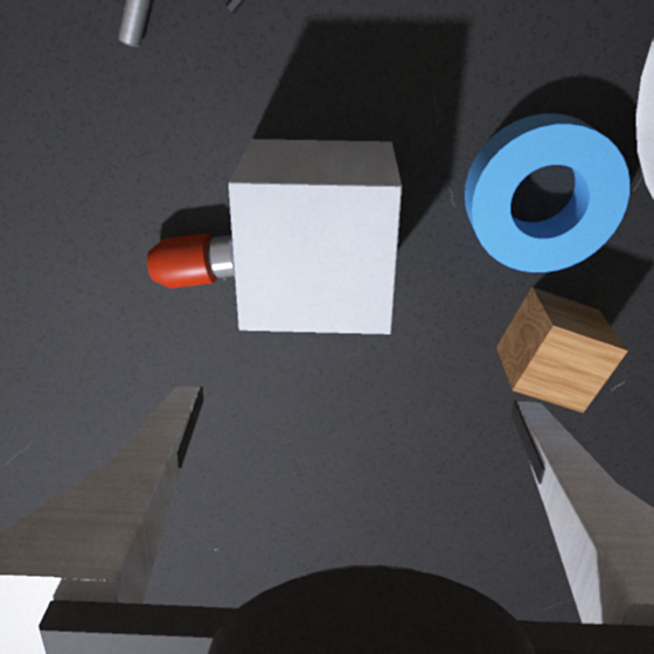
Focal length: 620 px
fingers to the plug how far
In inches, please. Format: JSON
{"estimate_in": 5}
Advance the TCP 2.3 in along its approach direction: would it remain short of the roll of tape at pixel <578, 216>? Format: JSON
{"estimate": true}
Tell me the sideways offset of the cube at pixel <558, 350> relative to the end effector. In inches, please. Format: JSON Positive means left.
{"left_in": -4}
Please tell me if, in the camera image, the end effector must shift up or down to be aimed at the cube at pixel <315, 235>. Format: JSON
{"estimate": "up"}
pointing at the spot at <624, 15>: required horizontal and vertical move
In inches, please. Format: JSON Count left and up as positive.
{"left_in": -4, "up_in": 4}
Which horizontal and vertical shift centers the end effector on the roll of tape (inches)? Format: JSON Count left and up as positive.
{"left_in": -4, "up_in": 1}
